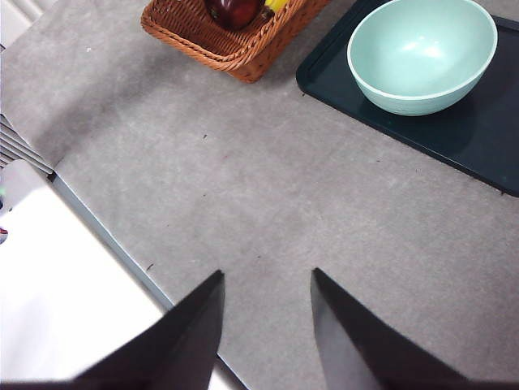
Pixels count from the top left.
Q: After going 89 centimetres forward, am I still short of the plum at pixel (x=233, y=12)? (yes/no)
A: No.
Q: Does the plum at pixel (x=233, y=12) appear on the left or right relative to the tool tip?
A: Left.
